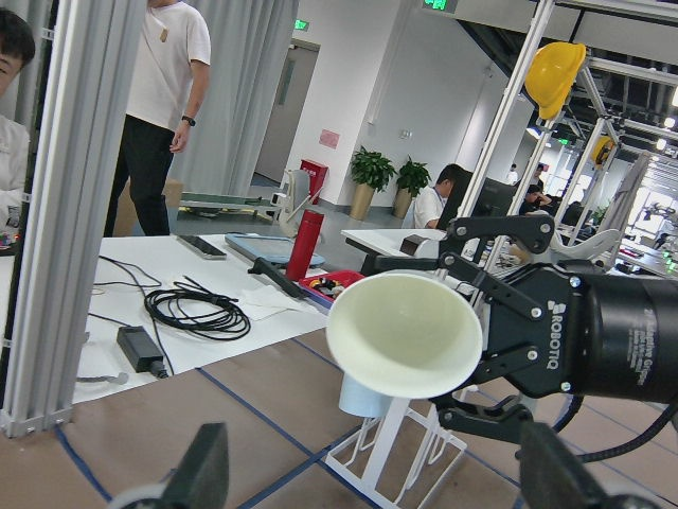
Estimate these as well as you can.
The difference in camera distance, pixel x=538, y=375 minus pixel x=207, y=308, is -82.0 cm.
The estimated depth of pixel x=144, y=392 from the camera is 67.1 cm.
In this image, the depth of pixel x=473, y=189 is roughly 143.5 cm.
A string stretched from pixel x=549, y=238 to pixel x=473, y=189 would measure 115.5 cm.
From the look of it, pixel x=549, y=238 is 32.2 cm from the camera.
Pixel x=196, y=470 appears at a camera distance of 11.7 cm.
